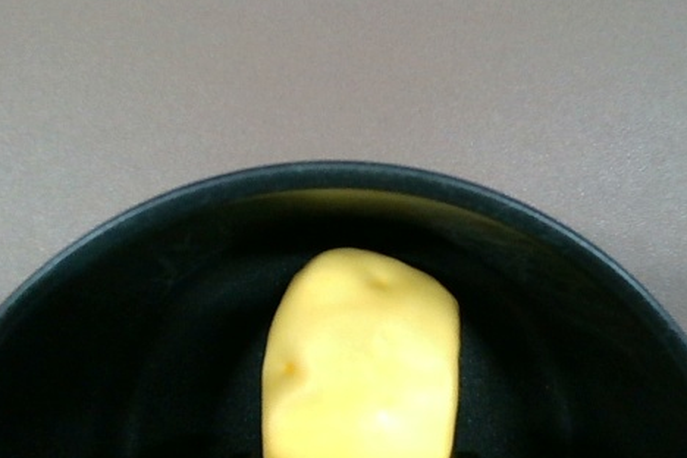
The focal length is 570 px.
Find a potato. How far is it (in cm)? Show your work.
Position in the image: (358, 402)
Endpoints: (262, 413), (455, 419)
Apparent size = sqrt((455 - 262)^2 + (419 - 413)^2) = 193 px
True size: about 4.7 cm
Distance = focal length * true size / apparent size = 570 * 4.7 / 193 = 13.9 cm
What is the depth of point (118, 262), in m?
0.12
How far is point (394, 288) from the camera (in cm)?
14.4
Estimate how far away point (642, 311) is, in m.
0.11
